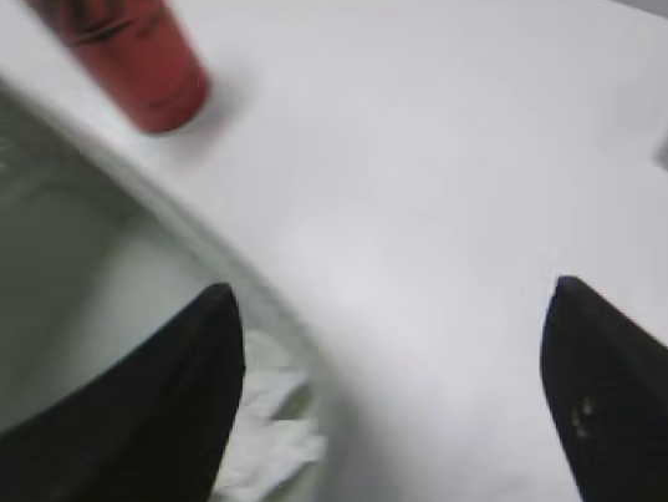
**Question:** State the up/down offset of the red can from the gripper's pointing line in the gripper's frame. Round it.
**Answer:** Moving 3 centimetres up aligns it.

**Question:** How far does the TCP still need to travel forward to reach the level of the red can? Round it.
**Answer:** Still 17 centimetres.

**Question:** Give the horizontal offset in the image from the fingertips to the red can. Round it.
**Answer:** Probably 11 centimetres left.

